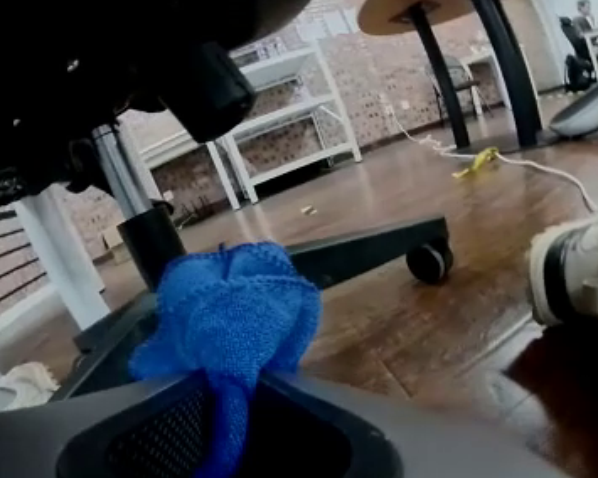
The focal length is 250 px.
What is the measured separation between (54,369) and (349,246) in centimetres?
74.7

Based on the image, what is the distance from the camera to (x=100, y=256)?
2124mm

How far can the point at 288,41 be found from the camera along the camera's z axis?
2.256 m

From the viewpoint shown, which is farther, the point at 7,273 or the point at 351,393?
the point at 7,273

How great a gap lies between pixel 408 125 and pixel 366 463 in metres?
3.425

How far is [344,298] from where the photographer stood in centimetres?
41.5

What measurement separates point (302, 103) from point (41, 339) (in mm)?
2279

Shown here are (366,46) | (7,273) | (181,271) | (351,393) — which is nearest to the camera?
(351,393)

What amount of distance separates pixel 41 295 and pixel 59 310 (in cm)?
142.5

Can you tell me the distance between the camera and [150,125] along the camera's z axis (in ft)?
7.137

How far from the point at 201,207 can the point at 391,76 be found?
2.653 meters

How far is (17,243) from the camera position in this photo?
1565 mm

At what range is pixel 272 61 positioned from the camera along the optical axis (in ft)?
5.987

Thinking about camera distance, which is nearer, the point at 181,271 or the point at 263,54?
the point at 181,271

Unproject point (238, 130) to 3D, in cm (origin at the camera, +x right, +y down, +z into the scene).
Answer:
(-44.3, -85.5, 185.6)

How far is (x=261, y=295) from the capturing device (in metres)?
0.111

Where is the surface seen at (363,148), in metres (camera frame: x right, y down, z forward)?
(0.730, -0.988, 2.806)

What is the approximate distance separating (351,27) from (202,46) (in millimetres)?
3370

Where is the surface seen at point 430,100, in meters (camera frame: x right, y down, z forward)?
(1.682, -1.676, 2.909)

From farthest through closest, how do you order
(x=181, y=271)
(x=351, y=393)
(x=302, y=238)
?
(x=302, y=238) → (x=181, y=271) → (x=351, y=393)

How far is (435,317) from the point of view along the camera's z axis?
12.21 inches

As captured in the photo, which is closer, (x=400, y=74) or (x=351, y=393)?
(x=351, y=393)

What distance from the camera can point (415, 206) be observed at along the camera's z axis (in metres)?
0.713
